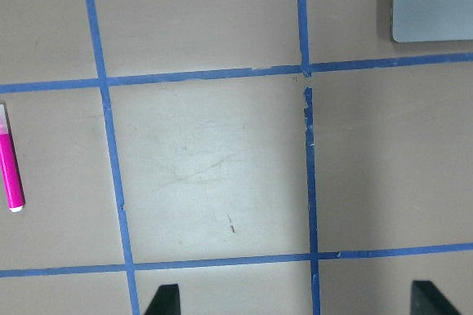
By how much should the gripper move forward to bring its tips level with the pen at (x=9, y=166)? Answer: Around 303 mm.
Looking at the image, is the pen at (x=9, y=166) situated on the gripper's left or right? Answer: Left.
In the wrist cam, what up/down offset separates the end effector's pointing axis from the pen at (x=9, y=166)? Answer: Up by 12 mm.
